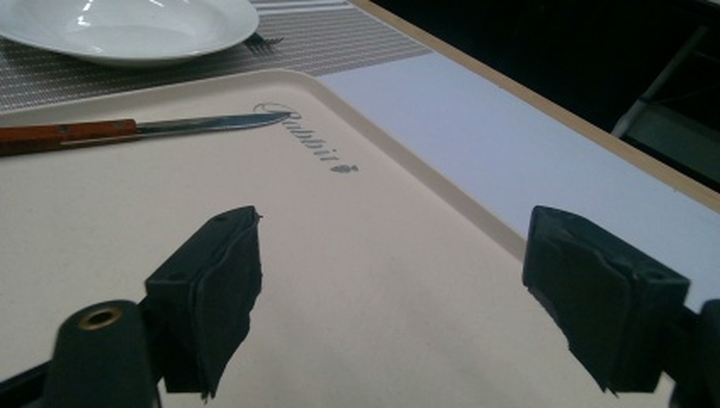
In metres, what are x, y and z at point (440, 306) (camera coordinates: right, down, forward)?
(0.043, 0.054, 0.195)

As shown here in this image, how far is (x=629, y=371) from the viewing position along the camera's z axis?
0.068m

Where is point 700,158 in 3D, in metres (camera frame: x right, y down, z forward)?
(1.278, -0.168, 1.374)

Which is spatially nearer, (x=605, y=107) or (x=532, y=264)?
(x=532, y=264)

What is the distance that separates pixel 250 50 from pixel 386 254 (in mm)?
269

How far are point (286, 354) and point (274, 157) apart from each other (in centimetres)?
13.7

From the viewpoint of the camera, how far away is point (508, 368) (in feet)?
0.583

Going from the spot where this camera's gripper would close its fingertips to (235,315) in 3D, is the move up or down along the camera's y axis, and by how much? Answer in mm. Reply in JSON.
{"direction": "down", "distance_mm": 17}

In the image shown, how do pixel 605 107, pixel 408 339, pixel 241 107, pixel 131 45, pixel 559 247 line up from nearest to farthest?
1. pixel 559 247
2. pixel 408 339
3. pixel 241 107
4. pixel 131 45
5. pixel 605 107

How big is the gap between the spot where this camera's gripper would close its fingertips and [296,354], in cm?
8.5

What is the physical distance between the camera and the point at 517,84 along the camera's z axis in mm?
485

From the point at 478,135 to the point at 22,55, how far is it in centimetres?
37.3

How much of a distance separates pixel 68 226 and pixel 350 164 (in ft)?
0.547

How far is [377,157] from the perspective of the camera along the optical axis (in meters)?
0.278

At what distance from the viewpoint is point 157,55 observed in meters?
0.260

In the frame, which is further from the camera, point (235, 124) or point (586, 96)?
point (586, 96)

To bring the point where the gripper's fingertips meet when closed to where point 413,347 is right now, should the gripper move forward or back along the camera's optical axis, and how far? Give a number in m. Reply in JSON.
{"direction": "forward", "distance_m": 0.063}

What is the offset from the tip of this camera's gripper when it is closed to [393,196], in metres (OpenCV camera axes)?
(0.014, -0.012, 0.138)

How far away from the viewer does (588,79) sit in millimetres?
1487

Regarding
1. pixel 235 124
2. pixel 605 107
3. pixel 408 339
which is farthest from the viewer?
pixel 605 107

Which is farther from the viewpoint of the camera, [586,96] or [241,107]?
[586,96]

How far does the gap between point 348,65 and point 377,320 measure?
294 mm

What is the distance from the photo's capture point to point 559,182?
1.015 feet

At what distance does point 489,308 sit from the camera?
0.200 metres

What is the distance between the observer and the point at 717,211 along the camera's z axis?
0.335m

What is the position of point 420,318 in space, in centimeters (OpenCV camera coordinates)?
(3.1, 5.8, 18.8)

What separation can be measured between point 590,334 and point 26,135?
0.276 m
